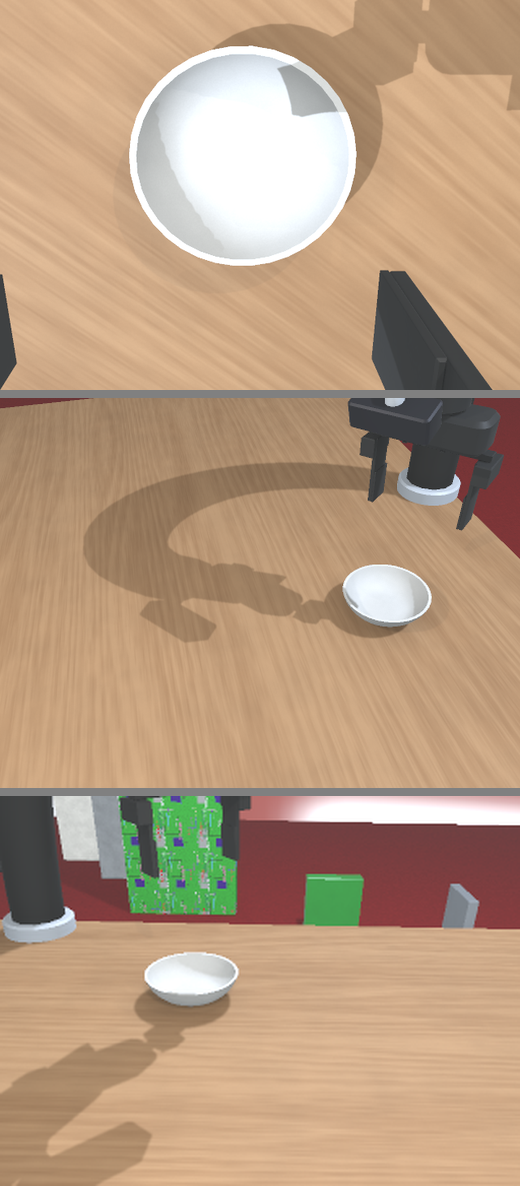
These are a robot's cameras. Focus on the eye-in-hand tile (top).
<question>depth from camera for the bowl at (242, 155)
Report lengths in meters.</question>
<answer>Approximately 0.238 m.</answer>
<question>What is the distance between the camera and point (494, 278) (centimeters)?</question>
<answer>Looks like 26.9 cm.</answer>
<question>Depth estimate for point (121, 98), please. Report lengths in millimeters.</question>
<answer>Roughly 231 mm from the viewpoint.</answer>
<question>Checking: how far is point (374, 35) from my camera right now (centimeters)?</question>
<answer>About 22.7 cm from the camera.</answer>
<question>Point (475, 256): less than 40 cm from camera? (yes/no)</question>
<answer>yes</answer>
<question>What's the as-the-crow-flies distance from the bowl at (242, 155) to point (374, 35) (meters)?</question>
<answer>roughly 0.079 m</answer>
